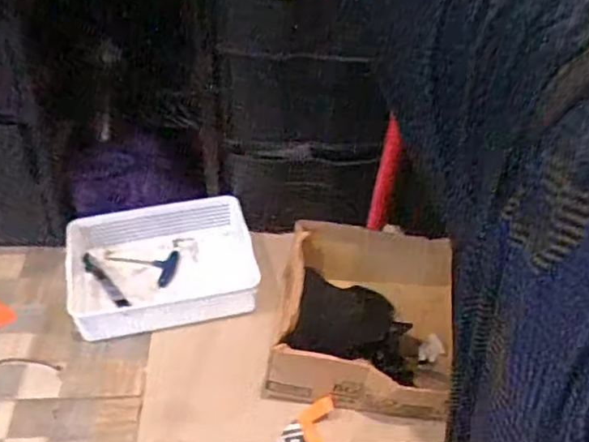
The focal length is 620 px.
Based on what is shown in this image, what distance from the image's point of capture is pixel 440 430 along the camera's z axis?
3.193 ft

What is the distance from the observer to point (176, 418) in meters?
0.982

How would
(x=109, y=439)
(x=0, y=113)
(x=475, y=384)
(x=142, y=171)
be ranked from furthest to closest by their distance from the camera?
(x=142, y=171), (x=0, y=113), (x=109, y=439), (x=475, y=384)

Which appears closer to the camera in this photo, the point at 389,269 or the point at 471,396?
the point at 471,396

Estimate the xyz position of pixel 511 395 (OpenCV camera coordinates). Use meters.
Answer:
(0.089, 0.072, 0.253)

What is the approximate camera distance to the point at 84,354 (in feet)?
3.464

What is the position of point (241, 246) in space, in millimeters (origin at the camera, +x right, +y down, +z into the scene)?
(-104, 50, 1221)

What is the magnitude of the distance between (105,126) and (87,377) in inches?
16.75

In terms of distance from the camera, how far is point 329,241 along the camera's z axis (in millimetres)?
1117

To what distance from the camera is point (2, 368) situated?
103.2 cm

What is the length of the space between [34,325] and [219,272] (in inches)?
13.39

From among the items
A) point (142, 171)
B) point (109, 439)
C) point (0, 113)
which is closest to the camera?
point (109, 439)

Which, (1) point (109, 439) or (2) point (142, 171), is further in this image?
(2) point (142, 171)

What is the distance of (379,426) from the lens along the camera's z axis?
98.0 centimetres

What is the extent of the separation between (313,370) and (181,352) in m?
0.281

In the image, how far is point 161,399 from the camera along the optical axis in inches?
39.72

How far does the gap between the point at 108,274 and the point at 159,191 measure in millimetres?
185

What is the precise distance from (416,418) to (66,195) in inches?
29.84

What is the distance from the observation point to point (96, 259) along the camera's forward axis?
47.30 inches

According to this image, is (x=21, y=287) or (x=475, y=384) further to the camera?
(x=21, y=287)

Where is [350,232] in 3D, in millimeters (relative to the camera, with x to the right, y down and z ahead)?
(100, 21, 1110)

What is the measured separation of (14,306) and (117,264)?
0.655 ft

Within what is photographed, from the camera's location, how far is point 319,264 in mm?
1143
